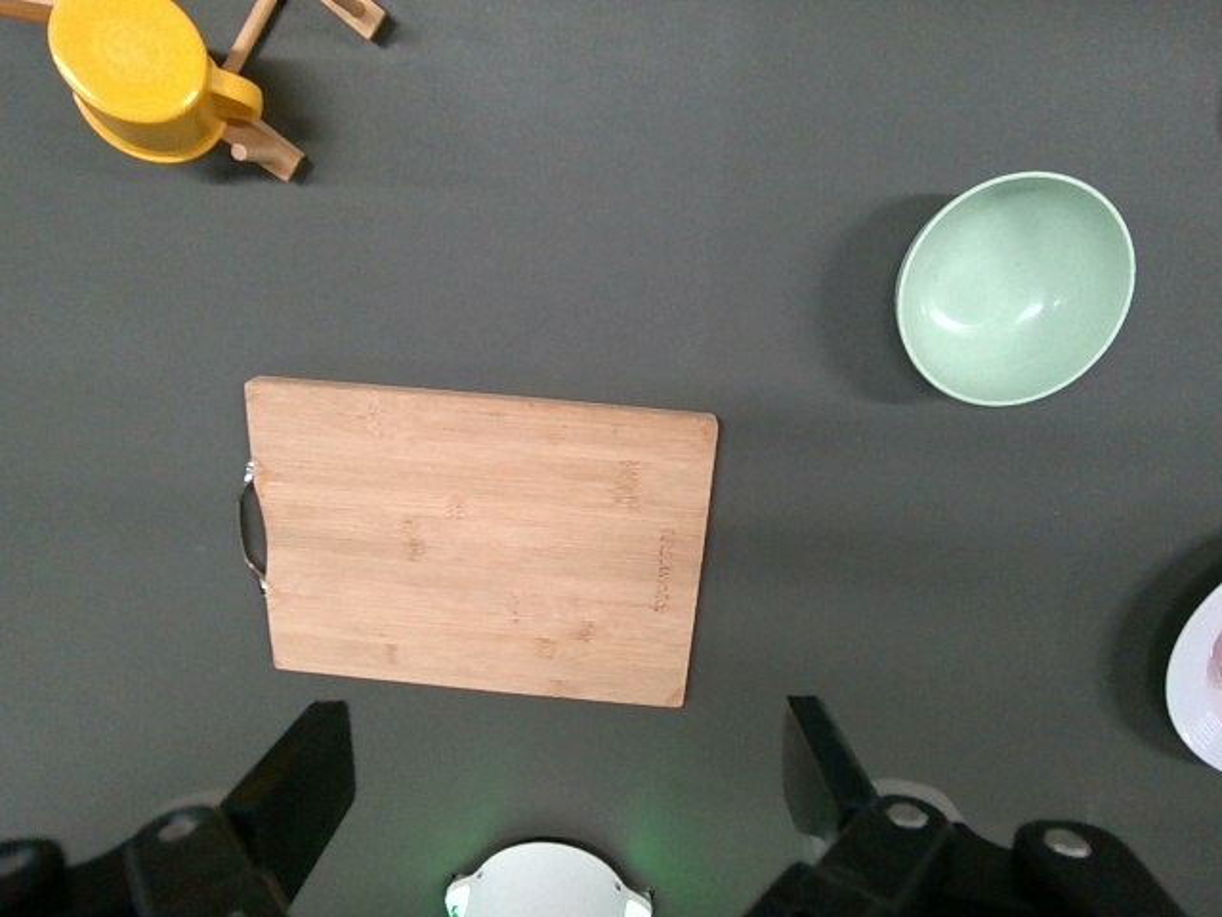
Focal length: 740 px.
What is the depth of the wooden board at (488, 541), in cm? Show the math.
True size ≈ 32.4 cm
Opposite edges: (265, 521), (700, 561)
Size in the image = √((700 - 265)² + (561 - 521)²) = 437 px
Distance from the camera = focal length · true size / size in the image = 740 · 32.4 / 437 = 54.9 cm
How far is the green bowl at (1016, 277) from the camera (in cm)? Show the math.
True size ≈ 13.3 cm
Opposite edges: (967, 191), (1065, 386)
Size in the image = √((1065 - 967)² + (386 - 191)²) = 218 px
Distance from the camera = focal length · true size / size in the image = 740 · 13.3 / 218 = 45.1 cm
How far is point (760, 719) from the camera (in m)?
0.598
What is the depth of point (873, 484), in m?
0.528
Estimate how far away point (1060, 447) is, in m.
0.512
